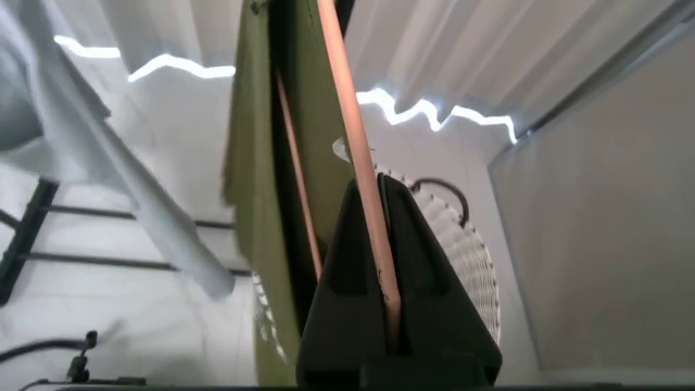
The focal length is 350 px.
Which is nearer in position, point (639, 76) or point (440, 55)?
point (639, 76)

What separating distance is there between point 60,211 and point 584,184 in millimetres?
1600

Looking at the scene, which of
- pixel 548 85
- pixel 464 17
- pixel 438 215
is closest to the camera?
pixel 438 215

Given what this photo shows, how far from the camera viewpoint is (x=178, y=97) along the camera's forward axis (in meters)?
1.283

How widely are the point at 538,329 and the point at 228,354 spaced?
991 mm

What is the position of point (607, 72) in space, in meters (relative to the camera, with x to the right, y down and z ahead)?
(0.886, -0.414, 1.180)

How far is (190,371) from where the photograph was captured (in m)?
0.927

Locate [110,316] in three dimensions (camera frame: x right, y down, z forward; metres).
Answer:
(-0.647, 0.336, 0.939)

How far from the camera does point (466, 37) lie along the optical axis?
116.7 centimetres

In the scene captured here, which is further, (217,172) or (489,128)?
(489,128)

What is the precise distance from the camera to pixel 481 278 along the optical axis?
75.9 cm

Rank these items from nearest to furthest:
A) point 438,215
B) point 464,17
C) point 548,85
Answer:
point 438,215 → point 464,17 → point 548,85

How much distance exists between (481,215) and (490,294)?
697mm

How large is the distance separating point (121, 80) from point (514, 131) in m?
1.632

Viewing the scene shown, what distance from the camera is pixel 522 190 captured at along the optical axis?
1.320 m

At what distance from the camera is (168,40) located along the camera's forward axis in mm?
1257

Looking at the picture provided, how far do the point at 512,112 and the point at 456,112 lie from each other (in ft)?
0.788

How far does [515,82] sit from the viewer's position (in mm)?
1352

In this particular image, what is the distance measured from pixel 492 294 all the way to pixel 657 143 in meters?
0.641

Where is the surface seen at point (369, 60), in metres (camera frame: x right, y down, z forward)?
(0.084, -0.497, 1.303)

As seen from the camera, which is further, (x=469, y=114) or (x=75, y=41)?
(x=469, y=114)

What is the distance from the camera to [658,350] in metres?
0.843

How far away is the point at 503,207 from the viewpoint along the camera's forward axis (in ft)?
4.587
